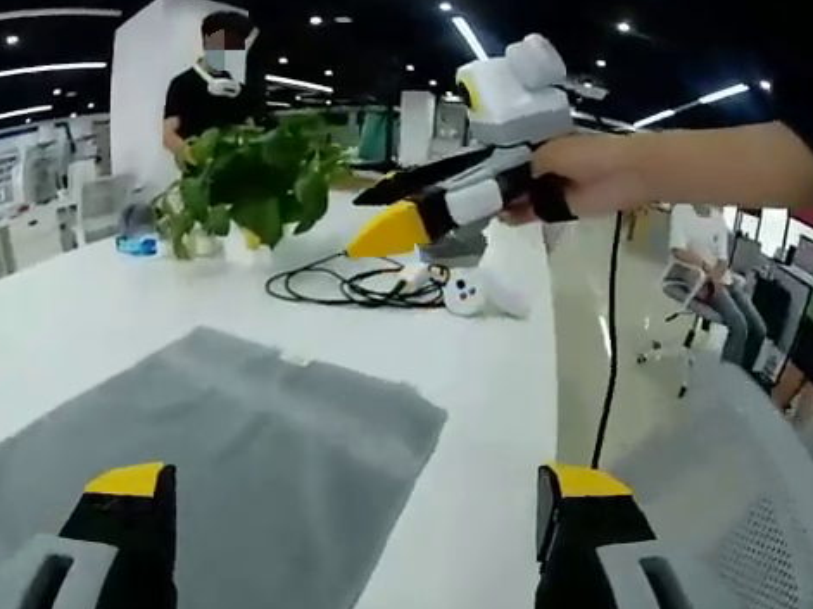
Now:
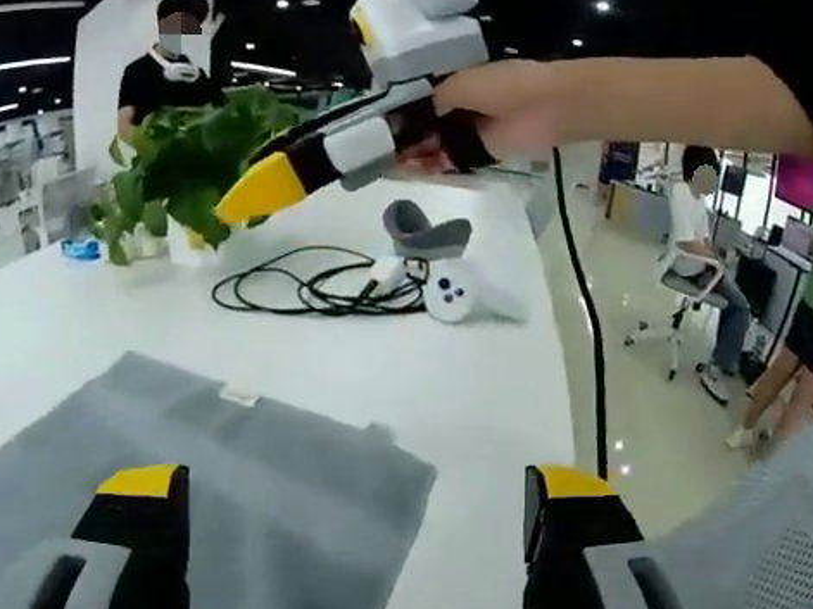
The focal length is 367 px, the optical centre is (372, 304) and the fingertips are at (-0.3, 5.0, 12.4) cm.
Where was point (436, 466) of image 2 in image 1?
[447, 411]
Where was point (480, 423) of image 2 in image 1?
[483, 388]
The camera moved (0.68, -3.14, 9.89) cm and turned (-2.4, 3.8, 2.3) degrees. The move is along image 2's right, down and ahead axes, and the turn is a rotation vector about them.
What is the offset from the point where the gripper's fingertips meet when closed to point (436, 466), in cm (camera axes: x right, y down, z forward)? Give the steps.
Match in image 1: (447, 411)
Lens distortion: too large to triangulate
Depth ≈ 24.8 cm
Right of the camera ≈ 4.7 cm
Down from the camera ≈ 11.9 cm
From the fingertips = (right, down, depth) - fingertips = (4.7, 11.9, 24.8) - (-0.3, 5.0, 12.4) = (5.0, 6.9, 12.4) cm
Between the fingers? no
